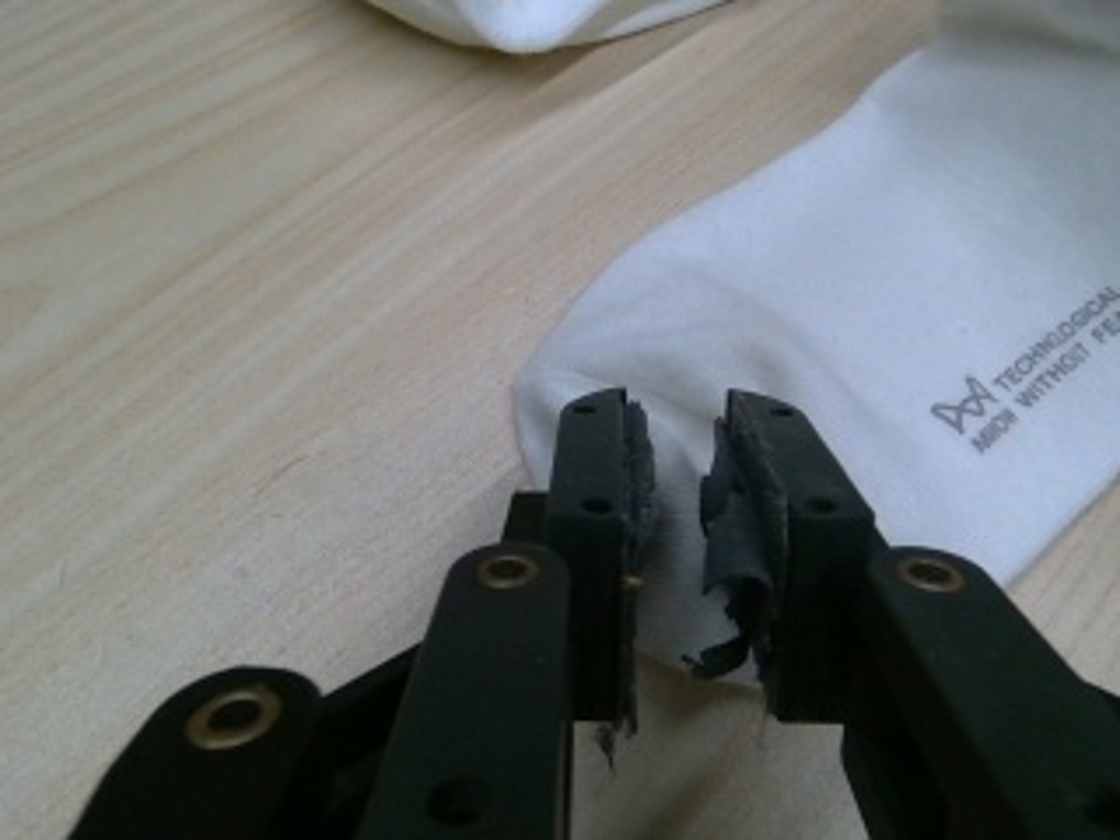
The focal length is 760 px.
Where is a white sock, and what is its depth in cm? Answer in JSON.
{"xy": [985, 274], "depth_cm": 12.6}
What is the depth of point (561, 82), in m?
0.162
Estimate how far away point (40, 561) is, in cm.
10.9
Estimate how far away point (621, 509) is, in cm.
7.4
